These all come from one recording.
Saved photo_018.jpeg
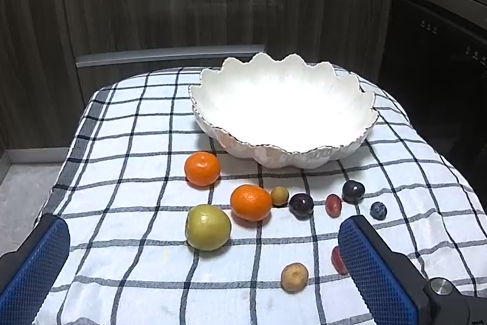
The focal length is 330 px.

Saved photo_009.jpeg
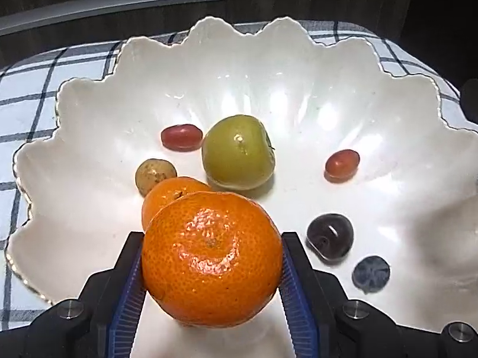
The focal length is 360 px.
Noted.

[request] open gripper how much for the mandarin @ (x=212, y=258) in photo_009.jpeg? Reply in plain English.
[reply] The real width of the mandarin @ (x=212, y=258) in photo_009.jpeg is roughly 4.1 cm.
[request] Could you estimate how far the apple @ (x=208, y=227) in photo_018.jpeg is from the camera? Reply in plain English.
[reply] The estimated depth of the apple @ (x=208, y=227) in photo_018.jpeg from the camera is 30.1 cm.
